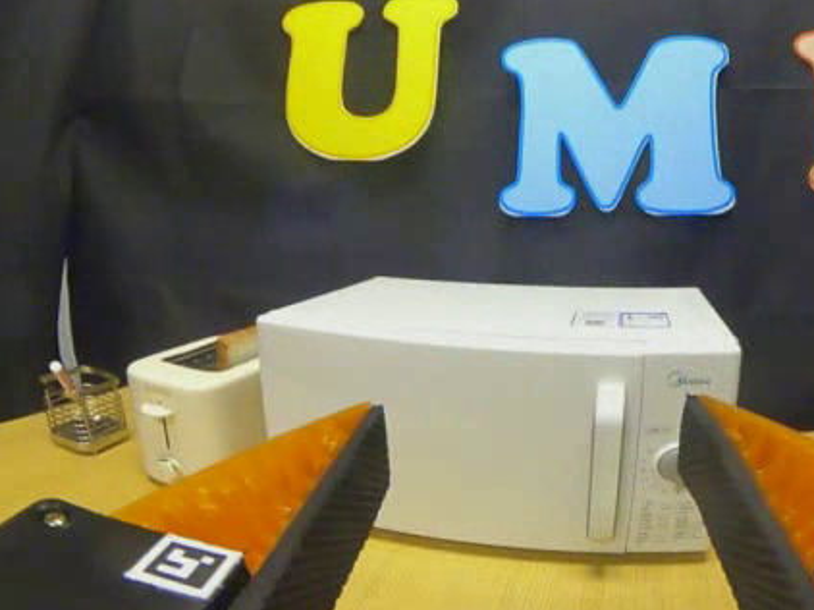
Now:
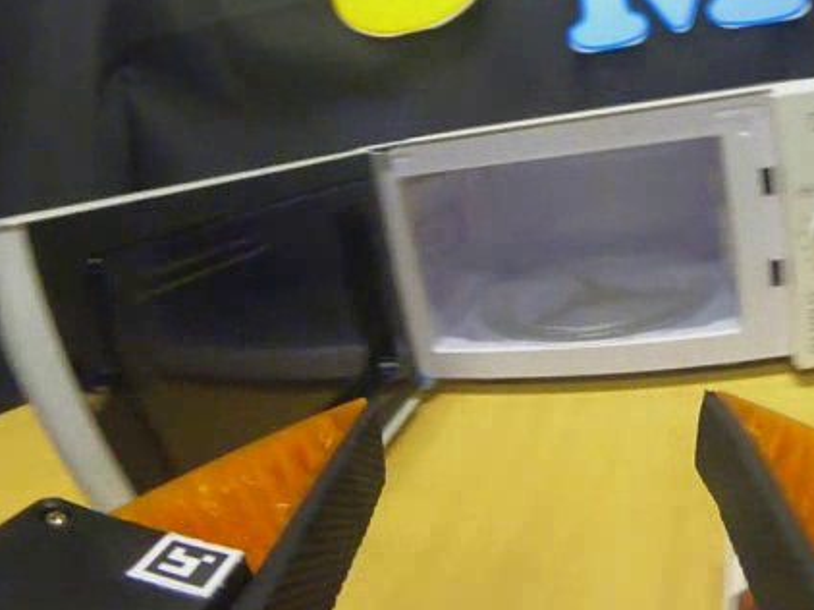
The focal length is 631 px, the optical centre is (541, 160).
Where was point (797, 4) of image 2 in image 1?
[723, 200]
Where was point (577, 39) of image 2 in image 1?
[506, 201]
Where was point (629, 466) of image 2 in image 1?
out of view
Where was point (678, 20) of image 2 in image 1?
[605, 199]
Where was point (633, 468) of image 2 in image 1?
out of view
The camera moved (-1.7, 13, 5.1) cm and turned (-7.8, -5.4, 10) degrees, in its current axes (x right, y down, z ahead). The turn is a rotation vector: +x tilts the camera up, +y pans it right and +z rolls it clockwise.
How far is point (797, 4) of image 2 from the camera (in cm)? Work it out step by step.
Same point in image 1: (723, 200)
Lens distortion: too large to triangulate
Depth by eye ≈ 80.9 cm
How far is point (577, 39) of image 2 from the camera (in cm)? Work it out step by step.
Same point in image 1: (506, 201)
Lens distortion: too large to triangulate
Depth by eye ≈ 87.7 cm
